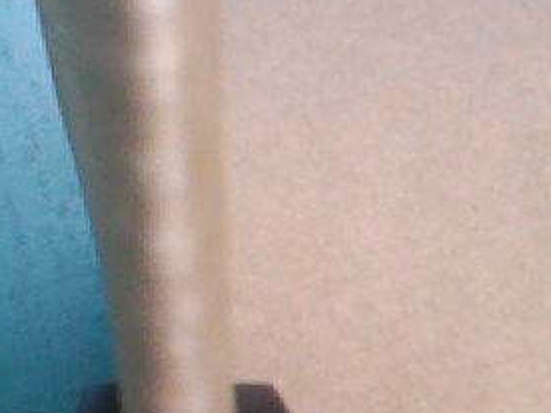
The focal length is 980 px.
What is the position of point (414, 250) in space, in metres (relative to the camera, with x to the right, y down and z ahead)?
(0.025, 0.008, 0.184)

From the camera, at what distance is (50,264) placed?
0.294 m

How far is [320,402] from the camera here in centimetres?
18.4

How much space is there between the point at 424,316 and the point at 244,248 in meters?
0.035

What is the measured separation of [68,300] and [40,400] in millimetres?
31

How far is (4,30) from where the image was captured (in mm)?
299

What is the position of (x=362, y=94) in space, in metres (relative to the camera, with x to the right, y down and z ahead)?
(0.016, -0.020, 0.182)

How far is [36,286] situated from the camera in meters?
0.293

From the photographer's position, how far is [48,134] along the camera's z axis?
298 millimetres

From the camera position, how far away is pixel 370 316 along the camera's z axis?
184 millimetres

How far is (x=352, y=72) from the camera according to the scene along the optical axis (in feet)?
0.595

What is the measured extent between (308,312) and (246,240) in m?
0.018

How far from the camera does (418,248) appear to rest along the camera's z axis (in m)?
0.184

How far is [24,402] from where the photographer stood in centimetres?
28.9

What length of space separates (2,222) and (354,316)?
0.481ft

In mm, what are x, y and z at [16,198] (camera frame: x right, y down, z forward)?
(-78, -2, 294)

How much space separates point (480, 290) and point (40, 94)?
0.540 ft
